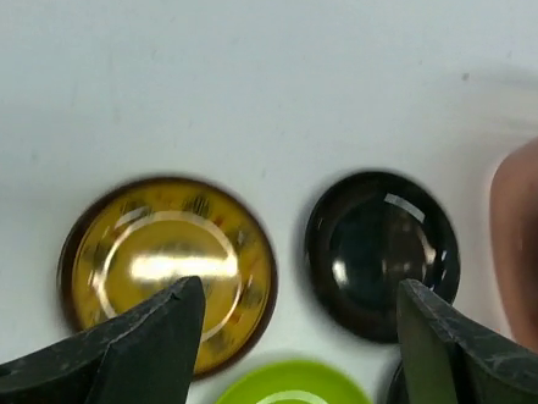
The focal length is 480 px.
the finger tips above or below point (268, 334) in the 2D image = Above
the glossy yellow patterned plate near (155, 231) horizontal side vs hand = Left
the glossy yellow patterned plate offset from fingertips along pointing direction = 5.6 inches
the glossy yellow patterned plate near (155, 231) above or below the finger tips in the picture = Above
